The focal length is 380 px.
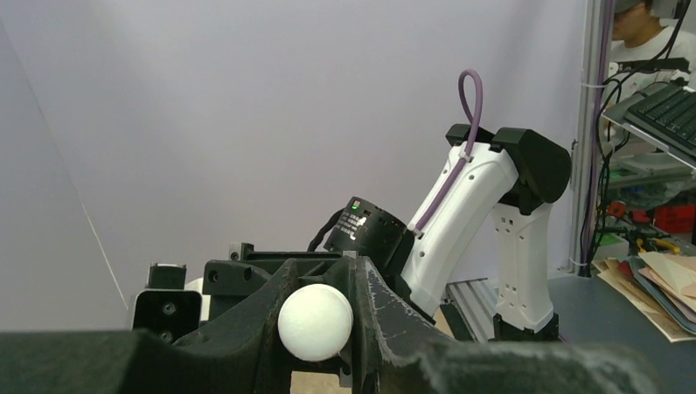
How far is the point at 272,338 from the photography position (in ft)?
0.284

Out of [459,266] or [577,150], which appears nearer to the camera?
[577,150]

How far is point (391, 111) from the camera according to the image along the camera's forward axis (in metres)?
0.724

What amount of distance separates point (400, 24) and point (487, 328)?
0.597m

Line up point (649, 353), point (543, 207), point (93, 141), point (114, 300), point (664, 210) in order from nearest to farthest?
point (543, 207)
point (649, 353)
point (93, 141)
point (114, 300)
point (664, 210)

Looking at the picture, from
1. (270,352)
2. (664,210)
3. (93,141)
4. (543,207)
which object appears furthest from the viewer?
(664,210)

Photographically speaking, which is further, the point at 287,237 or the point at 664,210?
the point at 664,210

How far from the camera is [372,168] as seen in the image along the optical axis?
0.762 m

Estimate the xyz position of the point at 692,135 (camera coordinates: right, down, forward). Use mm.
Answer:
(612, -109, 656)

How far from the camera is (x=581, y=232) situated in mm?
809

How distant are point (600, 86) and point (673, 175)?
815 millimetres

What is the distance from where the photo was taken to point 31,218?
2.105 feet

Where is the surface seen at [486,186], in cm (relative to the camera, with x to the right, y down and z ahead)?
(14.2, -1.1, 38.3)

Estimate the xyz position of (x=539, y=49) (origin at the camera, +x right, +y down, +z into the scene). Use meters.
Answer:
(0.357, -0.276, 0.697)

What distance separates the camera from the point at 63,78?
2.238ft

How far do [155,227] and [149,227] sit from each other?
0.042 ft

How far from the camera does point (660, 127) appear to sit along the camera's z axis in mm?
653

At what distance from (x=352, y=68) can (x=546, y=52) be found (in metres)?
0.366

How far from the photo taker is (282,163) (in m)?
0.752

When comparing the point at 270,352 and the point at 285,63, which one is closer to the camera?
the point at 270,352

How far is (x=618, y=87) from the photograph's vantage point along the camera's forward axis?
2.319 ft

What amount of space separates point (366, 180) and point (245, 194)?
251 millimetres

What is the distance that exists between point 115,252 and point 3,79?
1.227ft
